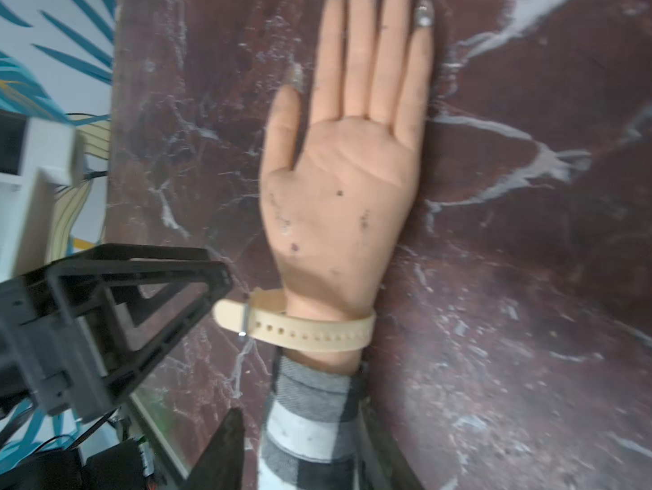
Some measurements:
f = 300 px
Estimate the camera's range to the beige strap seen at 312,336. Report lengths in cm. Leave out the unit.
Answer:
14.8
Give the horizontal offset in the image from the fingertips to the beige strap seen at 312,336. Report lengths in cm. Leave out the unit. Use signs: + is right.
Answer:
0.6
